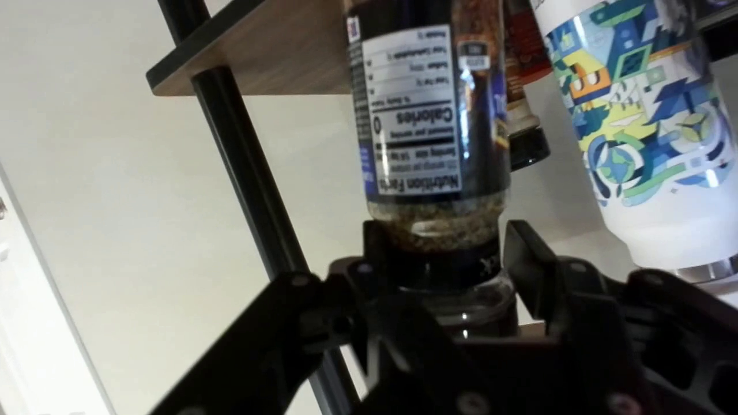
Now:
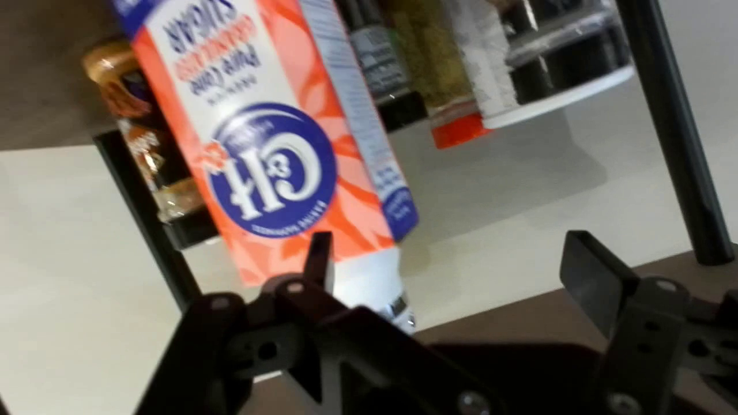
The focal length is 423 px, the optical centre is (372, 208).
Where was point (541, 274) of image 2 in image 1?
out of view
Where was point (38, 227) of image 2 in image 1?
[282, 172]
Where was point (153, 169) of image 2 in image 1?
[469, 93]
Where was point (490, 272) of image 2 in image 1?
out of view
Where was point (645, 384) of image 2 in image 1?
on the gripper
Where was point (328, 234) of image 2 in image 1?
moved
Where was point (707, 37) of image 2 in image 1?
out of view
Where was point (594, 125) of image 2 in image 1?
out of view
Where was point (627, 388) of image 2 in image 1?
on the gripper
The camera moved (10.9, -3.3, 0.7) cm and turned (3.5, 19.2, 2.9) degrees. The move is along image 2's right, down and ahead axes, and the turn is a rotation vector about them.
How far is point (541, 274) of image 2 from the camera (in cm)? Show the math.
In image 1: out of view, so can't triangulate
Depth ≈ 56.4 cm
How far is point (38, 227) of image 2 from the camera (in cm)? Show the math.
In image 1: (282, 172)
Lens distortion: small
With the camera's turn undone = (282, 172) rotated by (-3.5, -19.2, -2.9) degrees = (115, 204)
Disparity in x = 115 - 38 = 77 px
Pixels from centre = 115 - 372 = -257 px
Depth = (focal length · move right - pixels from centre · move ahead) / disparity = (423 · 10.9 - (-257) · 0.7) / 77 = (4610.7 - (-179.9)) / 77 = 4790.6 / 77 = 62.2 cm
